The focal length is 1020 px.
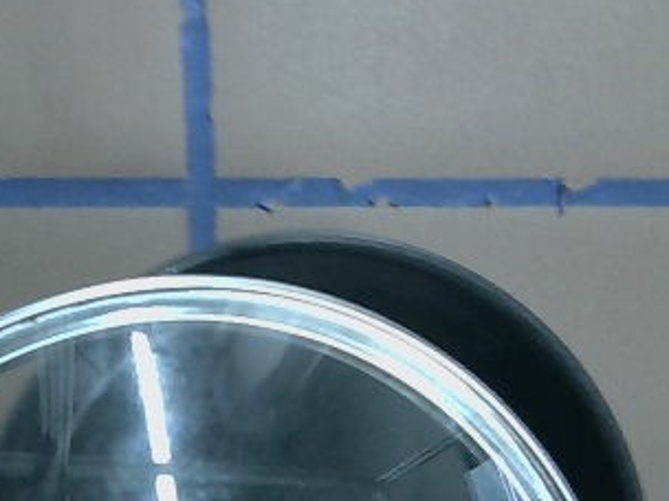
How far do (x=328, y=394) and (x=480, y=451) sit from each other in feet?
0.12

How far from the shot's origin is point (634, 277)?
1.233 feet

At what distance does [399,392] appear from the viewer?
231 mm

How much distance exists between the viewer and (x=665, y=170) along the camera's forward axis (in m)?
0.38

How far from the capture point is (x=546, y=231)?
371 millimetres

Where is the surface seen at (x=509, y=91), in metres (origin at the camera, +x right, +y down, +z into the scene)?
(0.060, -0.055, 0.375)

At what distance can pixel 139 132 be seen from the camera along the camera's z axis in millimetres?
345

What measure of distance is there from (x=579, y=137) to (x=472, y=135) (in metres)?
0.04

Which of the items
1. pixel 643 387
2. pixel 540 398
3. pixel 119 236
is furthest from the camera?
pixel 643 387

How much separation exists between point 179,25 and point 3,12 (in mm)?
59

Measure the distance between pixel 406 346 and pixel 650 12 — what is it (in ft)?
0.71

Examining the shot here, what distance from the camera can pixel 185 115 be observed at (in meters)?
0.35

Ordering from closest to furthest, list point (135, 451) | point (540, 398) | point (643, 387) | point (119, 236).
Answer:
point (135, 451)
point (540, 398)
point (119, 236)
point (643, 387)

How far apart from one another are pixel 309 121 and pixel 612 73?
0.363 ft

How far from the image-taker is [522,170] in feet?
1.22

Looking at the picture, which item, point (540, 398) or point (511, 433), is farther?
point (540, 398)

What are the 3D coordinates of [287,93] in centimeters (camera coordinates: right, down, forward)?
(-1.7, -5.3, 35.8)

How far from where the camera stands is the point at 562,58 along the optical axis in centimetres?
38.1

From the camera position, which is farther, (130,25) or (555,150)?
(555,150)

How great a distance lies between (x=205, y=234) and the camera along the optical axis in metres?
0.34

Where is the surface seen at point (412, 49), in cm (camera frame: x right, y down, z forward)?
(2.6, -6.9, 37.0)

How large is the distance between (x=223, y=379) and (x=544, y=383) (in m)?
0.10

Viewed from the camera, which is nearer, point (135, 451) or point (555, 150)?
point (135, 451)
